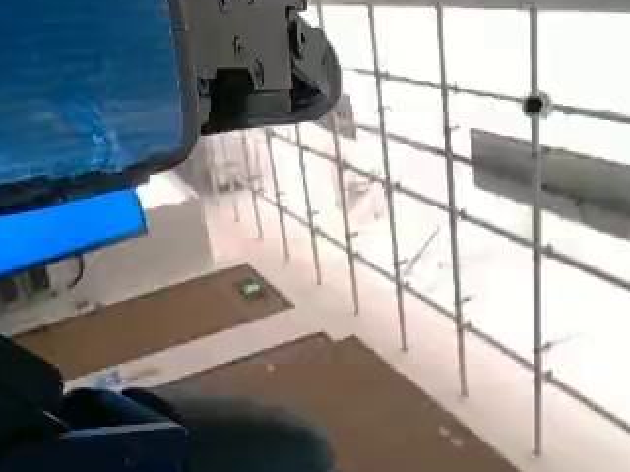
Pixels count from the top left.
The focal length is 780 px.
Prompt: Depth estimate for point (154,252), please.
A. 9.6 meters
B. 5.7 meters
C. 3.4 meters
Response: B

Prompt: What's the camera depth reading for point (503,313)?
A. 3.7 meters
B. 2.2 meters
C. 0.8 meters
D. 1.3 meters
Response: A

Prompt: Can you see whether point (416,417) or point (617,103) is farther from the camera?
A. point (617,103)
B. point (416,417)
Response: B

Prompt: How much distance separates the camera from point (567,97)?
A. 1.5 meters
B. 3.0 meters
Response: B

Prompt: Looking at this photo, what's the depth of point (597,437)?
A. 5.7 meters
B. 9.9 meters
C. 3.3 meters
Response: C

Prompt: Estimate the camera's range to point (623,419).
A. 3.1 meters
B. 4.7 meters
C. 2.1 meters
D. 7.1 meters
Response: A

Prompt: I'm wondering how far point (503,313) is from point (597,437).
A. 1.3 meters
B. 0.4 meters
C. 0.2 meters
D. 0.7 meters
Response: D

